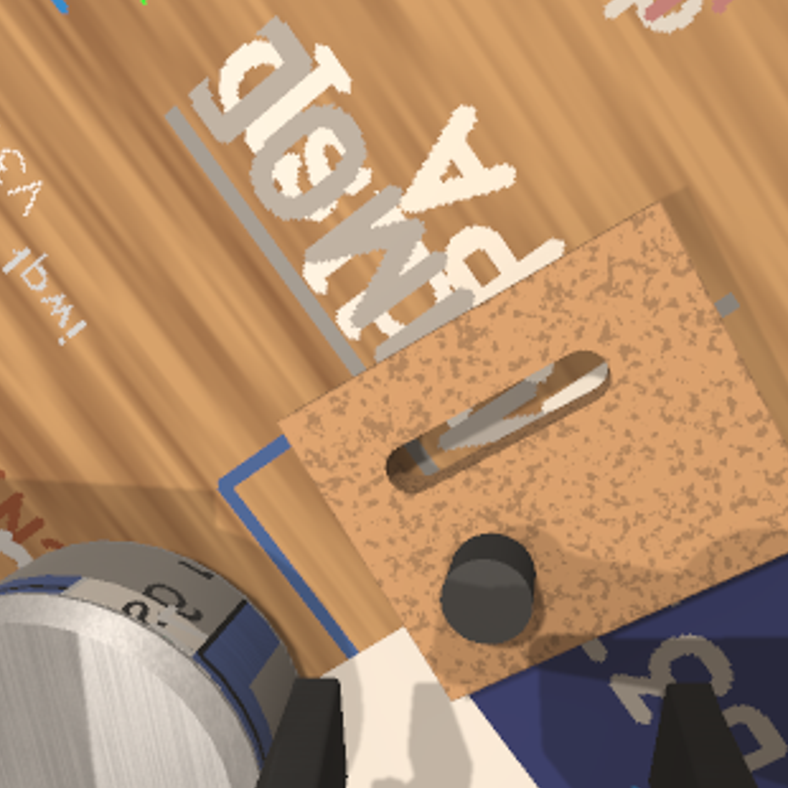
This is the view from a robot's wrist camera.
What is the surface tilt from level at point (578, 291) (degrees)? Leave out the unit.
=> 0
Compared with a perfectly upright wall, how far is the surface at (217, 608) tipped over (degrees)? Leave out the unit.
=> 0
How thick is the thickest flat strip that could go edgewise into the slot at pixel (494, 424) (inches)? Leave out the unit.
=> 0.4
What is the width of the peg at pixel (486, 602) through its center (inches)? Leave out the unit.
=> 0.7
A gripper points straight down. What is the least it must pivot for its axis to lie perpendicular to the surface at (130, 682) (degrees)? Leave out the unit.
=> 0
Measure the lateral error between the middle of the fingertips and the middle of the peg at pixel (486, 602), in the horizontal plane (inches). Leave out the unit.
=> 0.5
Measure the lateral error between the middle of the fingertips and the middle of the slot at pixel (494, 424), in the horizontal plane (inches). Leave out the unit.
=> 1.7
